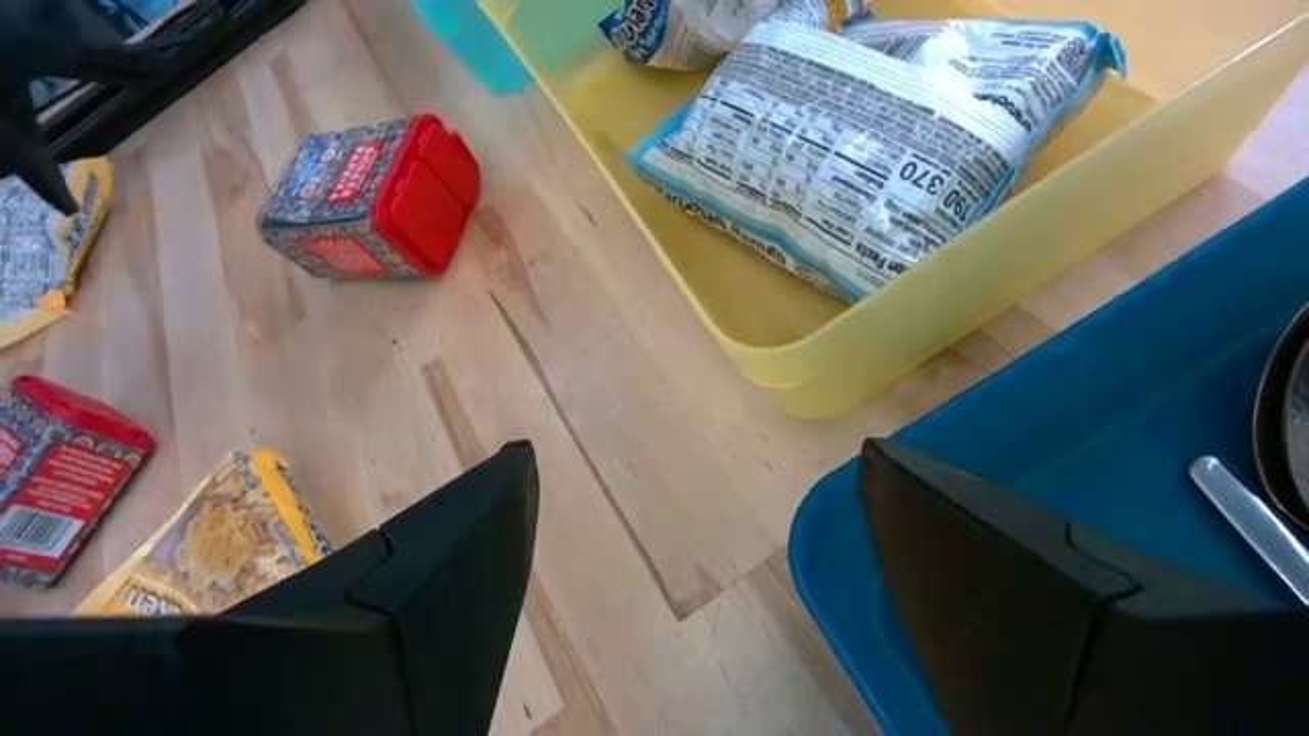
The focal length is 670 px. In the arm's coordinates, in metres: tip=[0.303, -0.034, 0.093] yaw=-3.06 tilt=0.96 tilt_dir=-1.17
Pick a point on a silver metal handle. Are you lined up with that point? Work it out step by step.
Silver metal handle: at (1248, 512)
Where the gripper would land if lowered vertically: (772, 536)
Error right in the image ≈ 0.102 m
Error up in the image ≈ 0.011 m
Image right, in the arm's axes = (cos(yaw), sin(yaw)) = (cos(-3.06), sin(-3.06)) = (-0.997, -0.082)
Image up, in the arm's axes = (-sin(yaw), cos(yaw)) = (0.082, -0.997)
Move = error right * image right + error up * image up = 0.102 * (-0.997, -0.082) + 0.011 * (0.082, -0.997) = (-0.101, -0.019) m
Goal = tip + move = (0.303, -0.034) + (-0.101, -0.019) = (0.202, -0.053) m
Length of the move = sqrt((-0.101)^2 + (-0.019)^2) = 0.103 m
Lined up (within 0.02 m)? 0.103 >= 0.02, so no
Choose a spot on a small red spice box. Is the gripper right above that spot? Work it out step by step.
Small red spice box: at (371, 205)
Where the gripper would land if lowered vertically: (772, 536)
Error right in the image ≈ -0.162 m
Error up in the image ≈ 0.161 m
Image right, in the arm's axes = (cos(yaw), sin(yaw)) = (cos(-3.06), sin(-3.06)) = (-0.997, -0.082)
Image up, in the arm's axes = (-sin(yaw), cos(yaw)) = (0.082, -0.997)
Move = error right * image right + error up * image up = -0.162 * (-0.997, -0.082) + 0.161 * (0.082, -0.997) = (0.175, -0.147) m
Goal = tip + move = (0.303, -0.034) + (0.175, -0.147) = (0.478, -0.181) m
Length of the move = sqrt(0.175^2 + (-0.147)^2) = 0.229 m
Lined up (within 0.02 m)? 0.229 >= 0.02, so no
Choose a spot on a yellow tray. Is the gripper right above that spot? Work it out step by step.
Yellow tray: at (1152, 140)
Where the gripper would land if lowered vertically: (772, 536)
Error right in the image ≈ 0.100 m
Error up in the image ≈ 0.091 m
Image right, in the arm's axes = (cos(yaw), sin(yaw)) = (cos(-3.06), sin(-3.06)) = (-0.997, -0.082)
Image up, in the arm's axes = (-sin(yaw), cos(yaw)) = (0.082, -0.997)
Move = error right * image right + error up * image up = 0.100 * (-0.997, -0.082) + 0.091 * (0.082, -0.997) = (-0.092, -0.099) m
Goal = tip + move = (0.303, -0.034) + (-0.092, -0.099) = (0.211, -0.133) m
Length of the move = sqrt((-0.092)^2 + (-0.099)^2) = 0.135 m
Lined up (within 0.02 m)? 0.135 >= 0.02, so no
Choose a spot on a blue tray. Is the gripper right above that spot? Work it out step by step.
Blue tray: at (1085, 428)
Where the gripper would land if lowered vertically: (772, 536)
Error right in the image ≈ 0.074 m
Error up in the image ≈ 0.036 m
Image right, in the arm's axes = (cos(yaw), sin(yaw)) = (cos(-3.06), sin(-3.06)) = (-0.997, -0.082)
Image up, in the arm's axes = (-sin(yaw), cos(yaw)) = (0.082, -0.997)
Move = error right * image right + error up * image up = 0.074 * (-0.997, -0.082) + 0.036 * (0.082, -0.997) = (-0.071, -0.042) m
Goal = tip + move = (0.303, -0.034) + (-0.071, -0.042) = (0.232, -0.076) m
Length of the move = sqrt((-0.071)^2 + (-0.042)^2) = 0.082 m
Lined up (within 0.02 m)? 0.082 >= 0.02, so no
